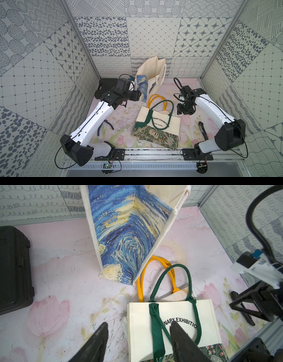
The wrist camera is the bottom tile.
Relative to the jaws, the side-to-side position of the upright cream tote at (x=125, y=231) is 3.0 cm to the left.
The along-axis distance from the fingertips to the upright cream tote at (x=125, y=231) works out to 16.6 cm.
